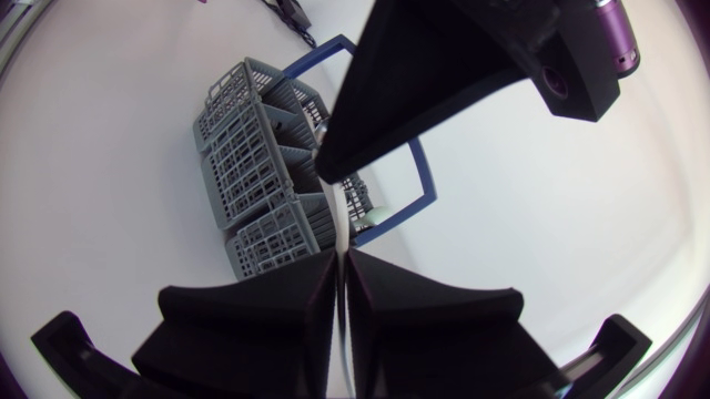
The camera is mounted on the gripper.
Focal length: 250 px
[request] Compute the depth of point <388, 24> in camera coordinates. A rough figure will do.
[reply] 72 millimetres
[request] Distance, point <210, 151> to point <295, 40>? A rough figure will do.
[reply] 733 millimetres
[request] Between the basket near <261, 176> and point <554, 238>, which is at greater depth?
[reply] point <554, 238>
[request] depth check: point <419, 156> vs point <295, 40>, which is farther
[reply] point <295, 40>
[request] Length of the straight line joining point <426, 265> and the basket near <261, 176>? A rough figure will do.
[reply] 649 millimetres
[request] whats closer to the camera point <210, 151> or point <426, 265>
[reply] point <210, 151>
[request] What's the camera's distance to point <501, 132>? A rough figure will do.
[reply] 629 millimetres
